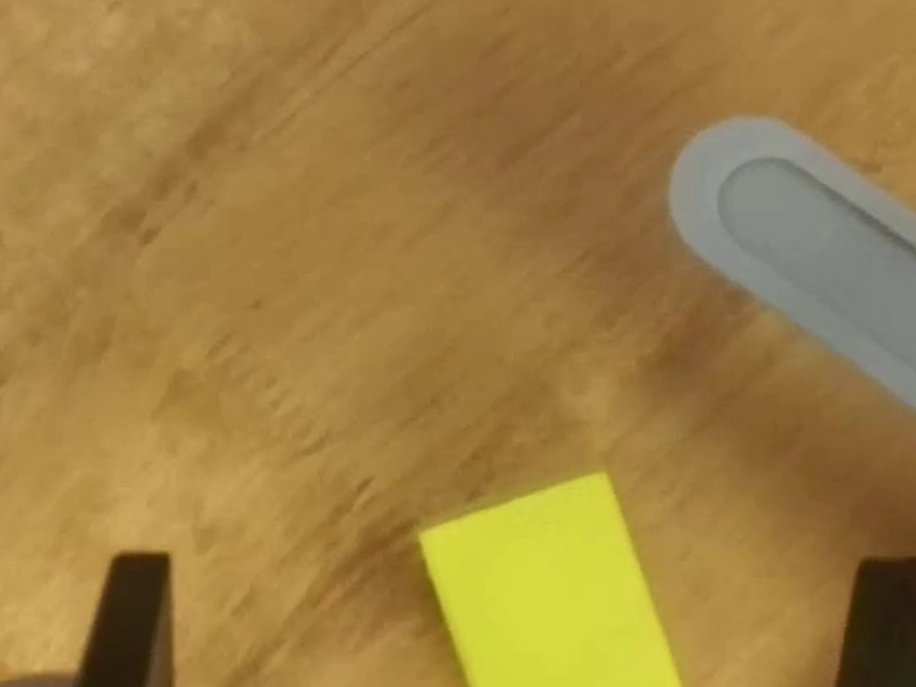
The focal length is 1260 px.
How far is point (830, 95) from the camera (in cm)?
20.3
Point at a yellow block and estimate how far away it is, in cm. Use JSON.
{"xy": [529, 563], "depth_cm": 17.5}
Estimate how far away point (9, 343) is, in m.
0.20
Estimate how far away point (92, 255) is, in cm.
20.5
